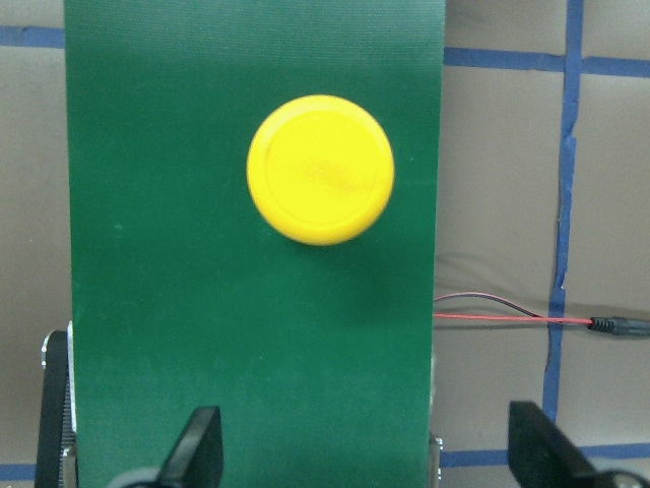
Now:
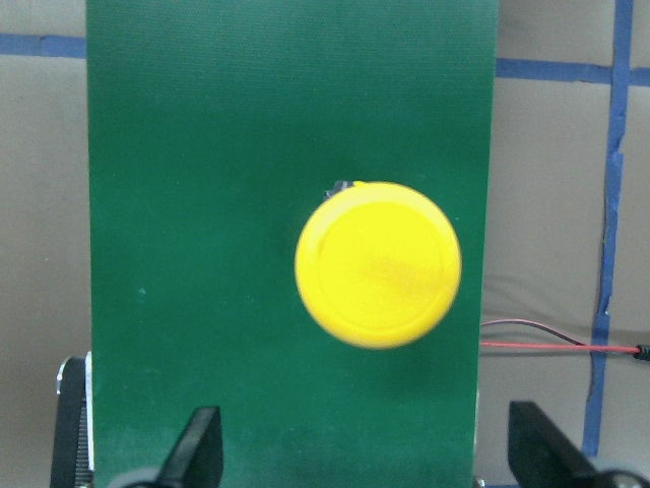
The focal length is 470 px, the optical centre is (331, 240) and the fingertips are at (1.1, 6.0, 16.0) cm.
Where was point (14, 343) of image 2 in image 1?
[0, 319]
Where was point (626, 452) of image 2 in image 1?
[584, 419]
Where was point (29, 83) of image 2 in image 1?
[13, 72]
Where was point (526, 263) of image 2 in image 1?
[484, 240]
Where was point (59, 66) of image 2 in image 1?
[41, 56]
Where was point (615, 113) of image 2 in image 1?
[568, 99]
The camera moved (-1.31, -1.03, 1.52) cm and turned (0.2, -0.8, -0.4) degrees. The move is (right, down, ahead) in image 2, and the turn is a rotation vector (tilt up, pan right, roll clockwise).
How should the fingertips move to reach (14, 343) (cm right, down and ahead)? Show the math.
In image 1: (0, 319)
Lens distortion: small
Without the rotation = (0, 319) rotated by (-0.2, 0.8, 0.4) degrees = (9, 318)
Shift in y = 318 - 343 = -25 px
Pixels from centre = 318 - 240 = 78 px
Depth = (focal length · move down - pixels from centre · move ahead) / shift = (470 · (-1.03) - 78 · 1.52) / (-25) = (-484.1 - 118.56) / (-25) = -602.66 / (-25) = 24.1 cm
Right of the camera = (x - centre x) · depth / focal length = (14 - 331) · 24.1 / 470 = -16.3 cm
Down from the camera = (y - centre y) · depth / focal length = (343 - 240) · 24.1 / 470 = 5.3 cm
From the fingertips = (right, down, depth) - fingertips = (-16.3, 5.3, 24.1) - (1.1, 6.0, 16.0) = (-17.4, -0.7, 8.1) cm
Is that point where the fingertips would close? no
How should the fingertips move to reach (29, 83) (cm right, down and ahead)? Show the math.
In image 1: (13, 72)
Lens distortion: small
Without the rotation = (13, 72) rotated by (-0.2, 0.8, 0.4) degrees = (24, 73)
Shift in y = 73 - 83 = -10 px
Pixels from centre = 73 - 240 = -167 px
Depth = (focal length · move down - pixels from centre · move ahead) / shift = (470 · (-1.03) - (-167) · 1.52) / (-10) = (-484.1 - (-253.84)) / (-10) = -230.26 / (-10) = 23.0 cm
Right of the camera = (x - centre x) · depth / focal length = (29 - 331) · 23.0 / 470 = -14.8 cm
Down from the camera = (y - centre y) · depth / focal length = (83 - 240) · 23.0 / 470 = -7.7 cm
From the fingertips = (right, down, depth) - fingertips = (-14.8, -7.7, 23.0) - (1.1, 6.0, 16.0) = (-15.9, -13.7, 7.0) cm
Is that point where the fingertips would close? no
